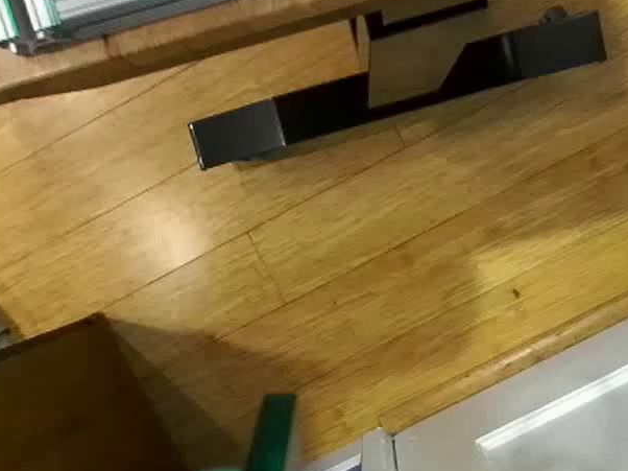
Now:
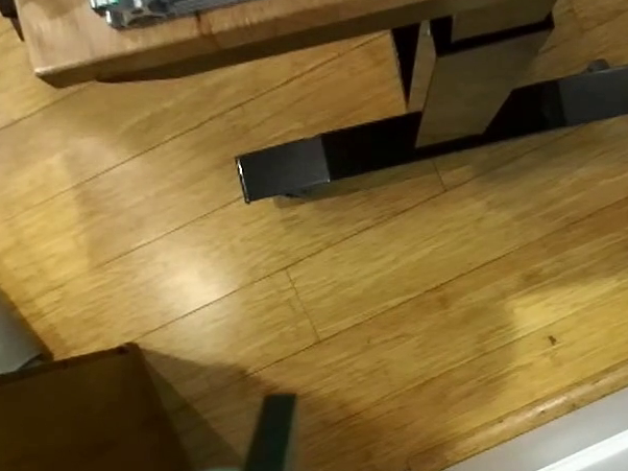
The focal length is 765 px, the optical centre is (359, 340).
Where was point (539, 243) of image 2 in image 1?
[501, 197]
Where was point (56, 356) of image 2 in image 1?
[23, 330]
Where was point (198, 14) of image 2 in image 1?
[106, 37]
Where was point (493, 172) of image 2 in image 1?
[453, 126]
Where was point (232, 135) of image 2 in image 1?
[185, 97]
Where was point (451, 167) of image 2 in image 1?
[410, 123]
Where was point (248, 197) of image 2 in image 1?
[204, 164]
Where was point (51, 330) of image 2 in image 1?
[16, 304]
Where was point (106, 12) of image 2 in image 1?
[9, 44]
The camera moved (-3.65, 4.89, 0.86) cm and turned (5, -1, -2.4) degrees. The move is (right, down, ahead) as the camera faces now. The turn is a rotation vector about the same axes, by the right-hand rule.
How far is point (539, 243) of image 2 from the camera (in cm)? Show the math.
Match in image 1: (501, 197)
Lens distortion: small
Without the rotation = (501, 197) rotated by (-5, 1, 2.4) degrees = (517, 271)
Disparity in y = 271 − 243 = 28 px
Pixels from centre = 271 − 340 = -69 px
Depth = (focal length × move down − pixels from centre × move ahead) / disparity = (765 × 4.89 − (-69) × 0.86) / 28 = (3740.85 − (-59.34)) / 28 = 3800.19 / 28 = 135.7 cm
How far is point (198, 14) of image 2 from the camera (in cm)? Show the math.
Match in image 1: (106, 37)
Lens distortion: small
Without the rotation = (106, 37) rotated by (-5, 1, 2.4) degrees = (139, 104)
Disparity in y = 104 − 14 = 90 px
Pixels from centre = 104 − 340 = -236 px
Depth = (focal length × move down − pixels from centre × move ahead) / disparity = (765 × 4.89 − (-236) × 0.86) / 90 = (3740.85 − (-202.96)) / 90 = 3943.81 / 90 = 43.8 cm
